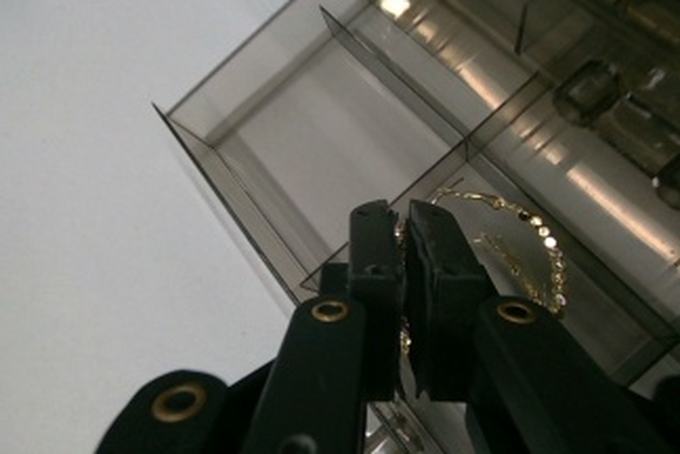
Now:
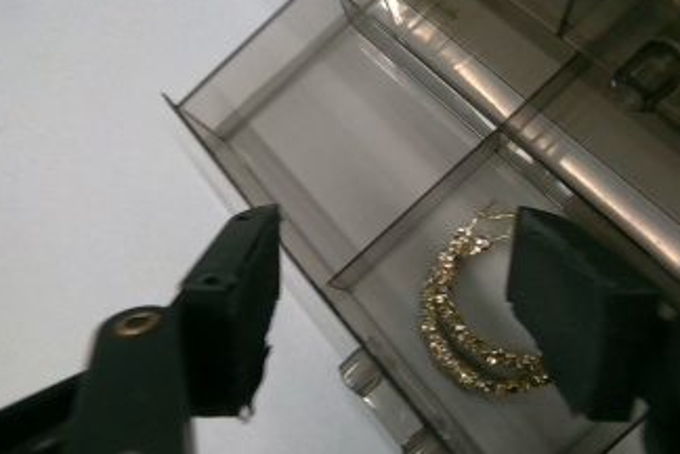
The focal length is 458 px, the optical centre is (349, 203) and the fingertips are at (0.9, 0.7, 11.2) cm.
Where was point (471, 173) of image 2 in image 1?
[443, 180]
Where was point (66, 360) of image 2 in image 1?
[59, 355]
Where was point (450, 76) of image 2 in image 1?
[426, 89]
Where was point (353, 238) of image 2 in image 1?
[329, 242]
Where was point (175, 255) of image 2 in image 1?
[163, 256]
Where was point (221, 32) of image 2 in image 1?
[212, 44]
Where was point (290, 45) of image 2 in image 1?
[277, 57]
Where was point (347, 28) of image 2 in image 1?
[331, 42]
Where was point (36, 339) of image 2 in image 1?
[34, 334]
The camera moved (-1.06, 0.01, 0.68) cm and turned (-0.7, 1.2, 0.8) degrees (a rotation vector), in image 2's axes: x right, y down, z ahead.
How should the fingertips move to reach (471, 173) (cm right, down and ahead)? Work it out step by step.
Same point in image 1: (443, 180)
Lens distortion: small
Corrected for the turn = (443, 180) rotated by (0.7, -1.2, -0.8) degrees = (433, 173)
Disparity in x = 433 − 471 = -38 px
Pixels from centre = 433 − 349 = 84 px
Depth = (focal length × move right − pixels from centre × move ahead) / disparity = (458 × (-1.06) − 84 × 0.68) / (-38) = (-485.48 − 57.12) / (-38) = -542.6 / (-38) = 14.3 cm
Right of the camera = (x − centre x) × depth / focal length = (471 − 349) × 14.3 / 458 = 3.8 cm
Down from the camera = (y − centre y) × depth / focal length = (173 − 203) × 14.3 / 458 = -0.9 cm
From the fingertips = (right, down, depth) − fingertips = (3.8, -0.9, 14.3) − (0.9, 0.7, 11.2) = (2.9, -1.6, 3.1) cm
Between the fingers? no
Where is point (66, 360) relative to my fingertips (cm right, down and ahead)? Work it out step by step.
Same point in image 1: (59, 355)
Lens distortion: small
Corrected for the turn = (59, 355) rotated by (0.7, -1.2, -0.8) degrees = (49, 355)
Disparity in x = 49 − 66 = -17 px
Pixels from centre = 49 − 349 = -300 px
Depth = (focal length × move right − pixels from centre × move ahead) / disparity = (458 × (-1.06) − (-300) × 0.68) / (-17) = (-485.48 − (-204)) / (-17) = -281.48 / (-17) = 16.6 cm
Right of the camera = (x − centre x) × depth / focal length = (66 − 349) × 16.6 / 458 = -10.3 cm
Down from the camera = (y − centre y) × depth / focal length = (360 − 203) × 16.6 / 458 = 5.7 cm
From the fingertips = (right, down, depth) − fingertips = (-10.3, 5.7, 16.6) − (0.9, 0.7, 11.2) = (-11.2, 5.0, 5.4) cm
Between the fingers? no
